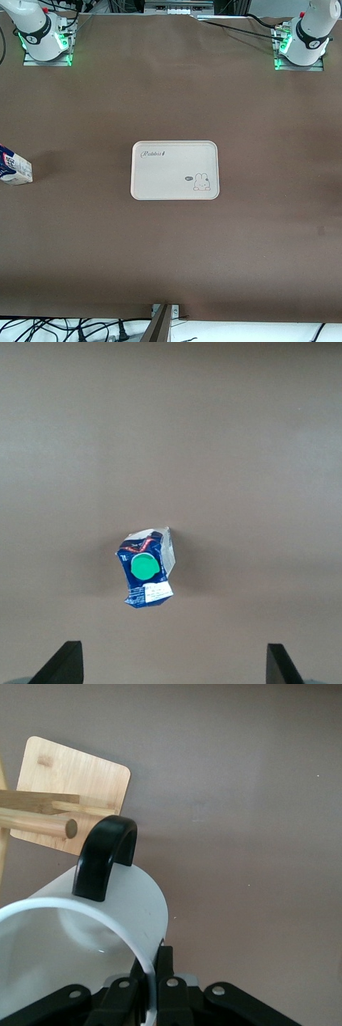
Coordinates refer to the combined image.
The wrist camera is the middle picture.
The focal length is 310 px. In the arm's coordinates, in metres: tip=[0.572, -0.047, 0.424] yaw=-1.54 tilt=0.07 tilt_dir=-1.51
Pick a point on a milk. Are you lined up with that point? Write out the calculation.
Milk: pixel (146, 567)
Where the gripper would land: (175, 544)
Gap right in the picture ≈ -0.035 m
Gap up in the picture ≈ -0.002 m
Picture right, in the arm's axes = (cos(yaw), sin(yaw)) = (cos(-1.54), sin(-1.54)) = (0.031, -1.000)
Picture up, in the arm's axes = (-sin(yaw), cos(yaw)) = (1.000, 0.031)
Move = gap right × picture right + gap up × picture up = -0.035 × (0.031, -1.000) + (-0.002) × (1.000, 0.031) = (-0.003, 0.035) m
Target = tip + move = (0.572, -0.047) + (-0.003, 0.035) = (0.569, -0.012) m
Length of the move = √((-0.003)² + 0.035²) = 0.035 m
Lined up (within 0.02 m)? 0.035 ≥ 0.02, so no
